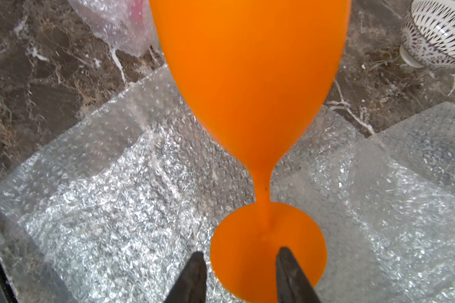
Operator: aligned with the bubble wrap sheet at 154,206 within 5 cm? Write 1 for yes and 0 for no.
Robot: 0
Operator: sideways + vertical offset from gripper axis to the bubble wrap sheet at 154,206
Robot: left 8.9 cm, down 8.1 cm
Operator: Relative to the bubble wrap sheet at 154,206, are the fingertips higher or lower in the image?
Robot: lower
